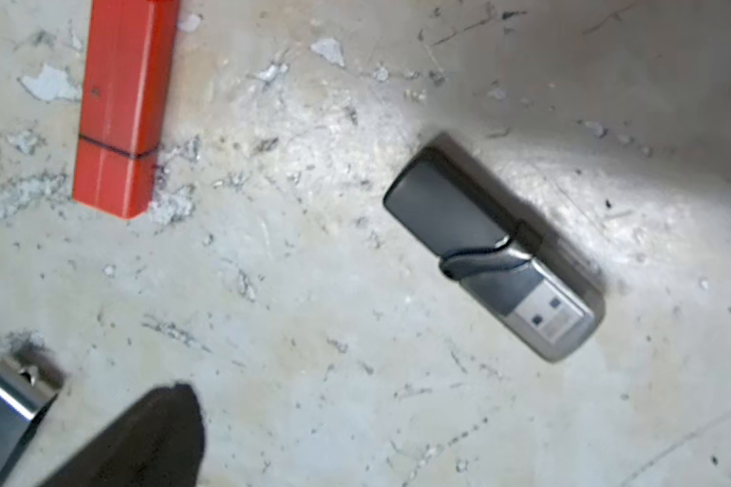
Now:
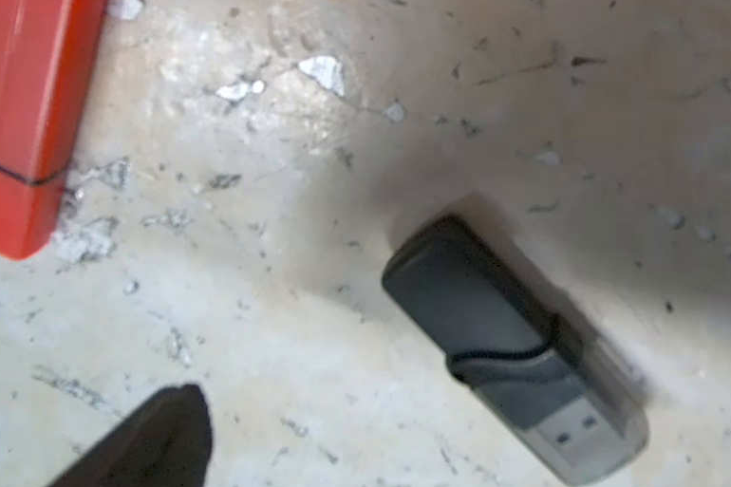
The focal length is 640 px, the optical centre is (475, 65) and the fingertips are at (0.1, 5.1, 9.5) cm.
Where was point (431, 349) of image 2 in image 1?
[429, 258]
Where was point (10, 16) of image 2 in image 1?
[114, 35]
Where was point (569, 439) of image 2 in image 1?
[542, 319]
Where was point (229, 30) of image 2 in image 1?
[260, 29]
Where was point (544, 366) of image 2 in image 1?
[511, 256]
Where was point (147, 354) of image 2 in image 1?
[223, 294]
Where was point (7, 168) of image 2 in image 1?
[116, 147]
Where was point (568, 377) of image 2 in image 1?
[532, 264]
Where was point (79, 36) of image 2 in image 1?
[159, 45]
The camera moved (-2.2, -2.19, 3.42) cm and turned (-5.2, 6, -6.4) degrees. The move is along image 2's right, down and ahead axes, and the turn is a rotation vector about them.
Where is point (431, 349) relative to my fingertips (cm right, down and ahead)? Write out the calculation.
In image 1: (429, 258)
Lens distortion: small
Without the rotation = (429, 258) rotated by (5.2, -6, 6.4) degrees = (345, 189)
Shift in y = 189 − 349 = -160 px
Pixels from centre = 189 − 65 = 124 px
Depth = (focal length × move down − pixels from centre × move ahead) / shift = (640 × (-2.19) − 124 × 3.42) / (-160) = (-1401.6 − 424.08) / (-160) = -1825.68 / (-160) = 11.4 cm
Right of the camera ≈ -0.8 cm
Down from the camera ≈ 4.7 cm
Offset = (right, down, depth) − fingertips = (-0.8, 4.7, 11.4) − (0.1, 5.1, 9.5) = (-0.9, -0.4, 1.9) cm
Would closing now pinch that exact spot? no
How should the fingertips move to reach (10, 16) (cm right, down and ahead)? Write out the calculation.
In image 1: (114, 35)
Lens distortion: small
Without the rotation = (114, 35) rotated by (5.2, -6, 6.4) degrees = (24, -75)
Shift in y = -75 − 16 = -91 px
Pixels from centre = -75 − 65 = -140 px
Depth = (focal length × move down − pixels from centre × move ahead) / shift = (640 × (-2.19) − (-140) × 3.42) / (-91) = (-1401.6 − (-478.8)) / (-91) = -922.8 / (-91) = 10.1 cm
Right of the camera = (x − centre x) × depth / focal length = (10 − 475) × 10.1 / 640 = -7.3 cm
Down from the camera = (y − centre y) × depth / focal length = (16 − 65) × 10.1 / 640 = -0.8 cm
Offset = (right, down, depth) − fingertips = (-7.3, -0.8, 10.1) − (0.1, 5.1, 9.5) = (-7.4, -5.9, 0.6) cm
Would closing now pinch that exact spot? no
